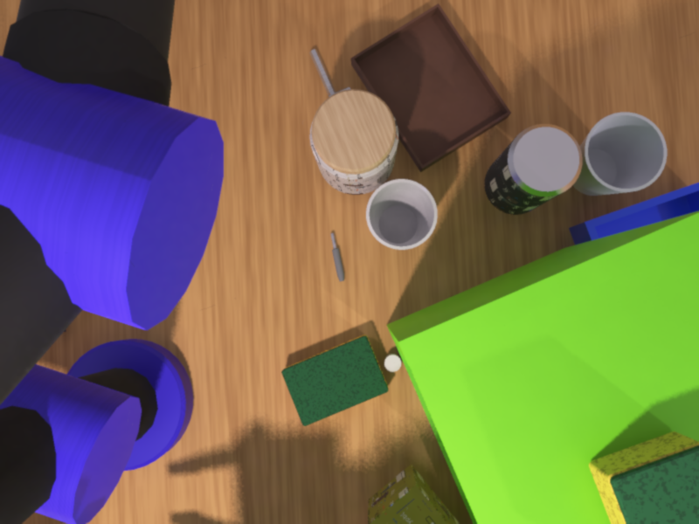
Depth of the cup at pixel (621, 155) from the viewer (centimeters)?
64.6
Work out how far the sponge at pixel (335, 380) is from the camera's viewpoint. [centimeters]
63.2
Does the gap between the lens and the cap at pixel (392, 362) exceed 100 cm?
No
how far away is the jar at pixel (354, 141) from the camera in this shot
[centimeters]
56.5
